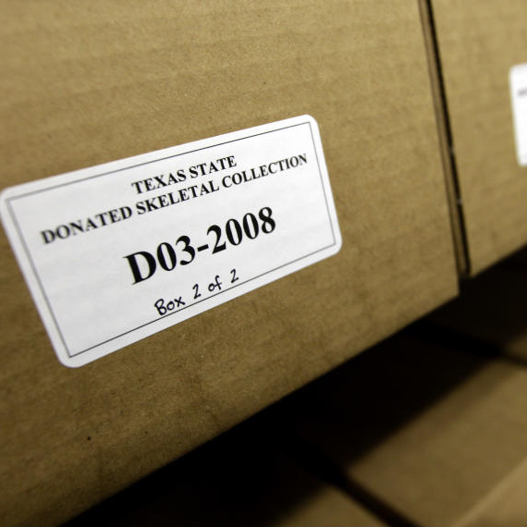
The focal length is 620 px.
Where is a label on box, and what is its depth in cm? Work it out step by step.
Position in the image: (168, 232)
Endpoints: (27, 282), (326, 179)
Size in pixels = √((326 - 27)² + (282 - 179)²) = 316 px
Real size ≈ 8.8 cm
Distance = focal length · real size / size in pixels = 620 · 8.8 / 316 = 17.3 cm
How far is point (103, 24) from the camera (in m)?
0.16
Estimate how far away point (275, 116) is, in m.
0.19
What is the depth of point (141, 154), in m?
0.17
